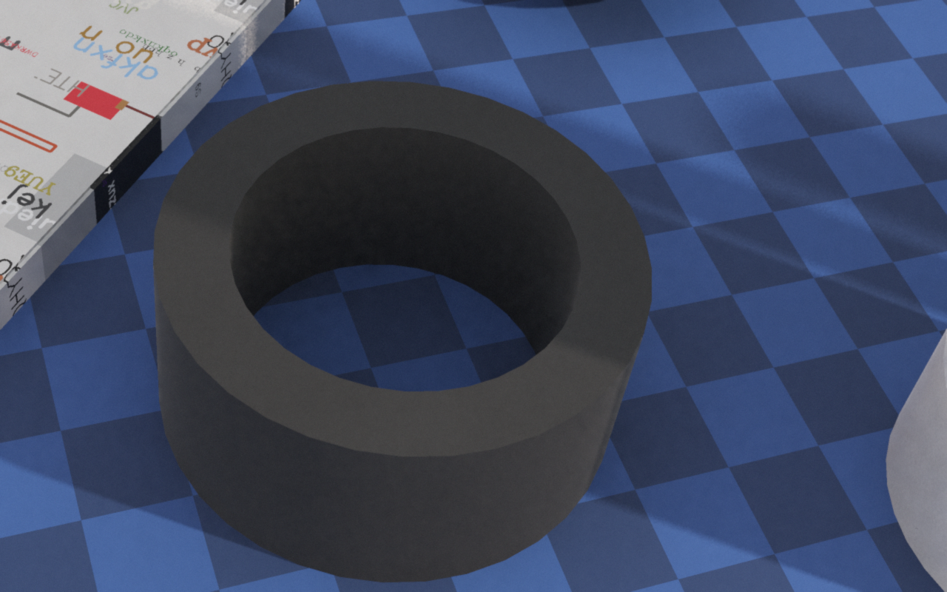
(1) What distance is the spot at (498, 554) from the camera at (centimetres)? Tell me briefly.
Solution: The scene depth at the spot at (498, 554) is 34.6 cm.
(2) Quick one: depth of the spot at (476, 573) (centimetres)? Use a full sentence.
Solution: The image puts the spot at (476, 573) at a depth of 34.7 cm.
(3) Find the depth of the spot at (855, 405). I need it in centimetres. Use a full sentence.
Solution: From where the picture was taken, the spot at (855, 405) is about 39.1 cm away.
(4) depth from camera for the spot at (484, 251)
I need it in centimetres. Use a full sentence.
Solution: By my estimate, the spot at (484, 251) is 38.8 cm from the camera.
